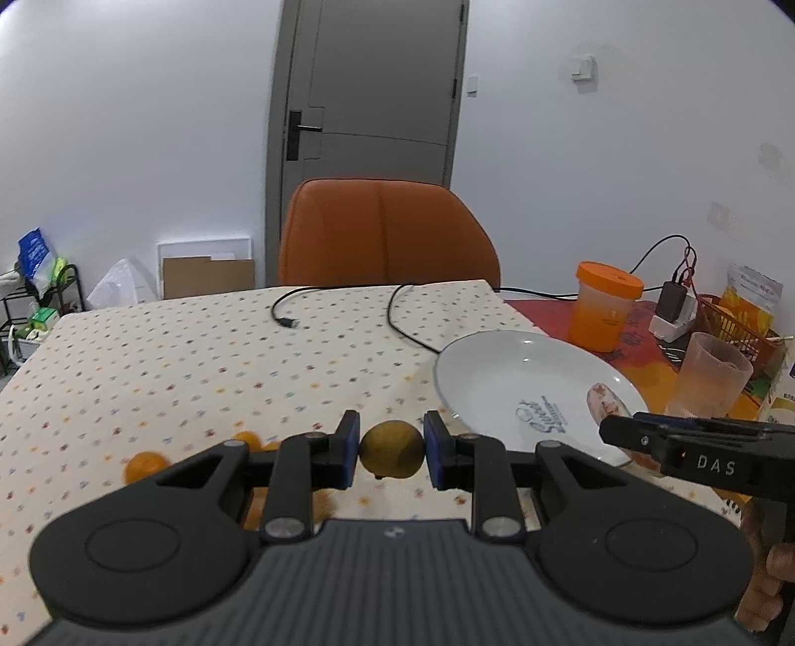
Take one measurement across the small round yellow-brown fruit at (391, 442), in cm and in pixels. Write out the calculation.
Actual size ≈ 2.2 cm
Edge pixels: (391, 420), (391, 477)
Size in pixels = 477 - 420 = 57 px
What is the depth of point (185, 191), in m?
1.358
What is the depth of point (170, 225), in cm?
139.4
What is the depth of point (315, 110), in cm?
137.6
